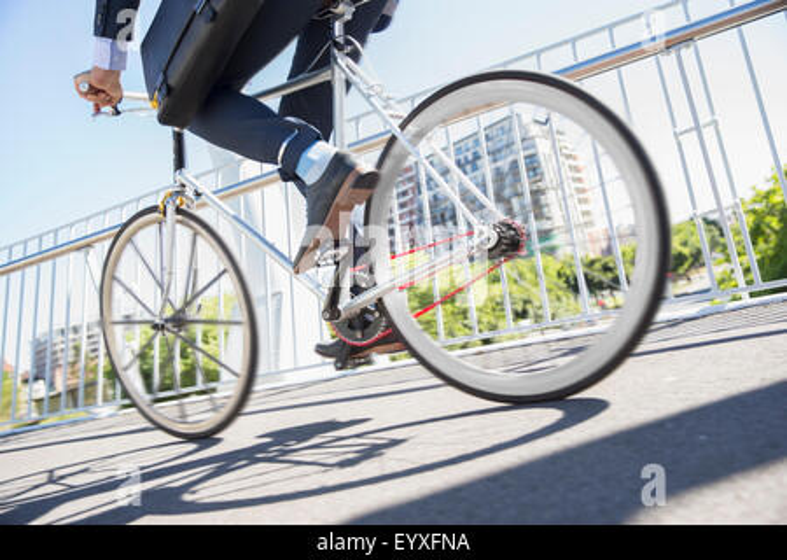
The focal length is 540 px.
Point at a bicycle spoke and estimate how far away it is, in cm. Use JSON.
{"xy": [175, 373], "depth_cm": 168.1}
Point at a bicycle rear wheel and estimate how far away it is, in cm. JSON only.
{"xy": [548, 223], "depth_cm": 128.4}
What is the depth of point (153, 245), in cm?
167.8
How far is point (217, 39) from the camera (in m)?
1.147
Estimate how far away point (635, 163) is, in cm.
93.8
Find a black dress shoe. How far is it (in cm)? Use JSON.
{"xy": [333, 205], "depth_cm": 112.2}
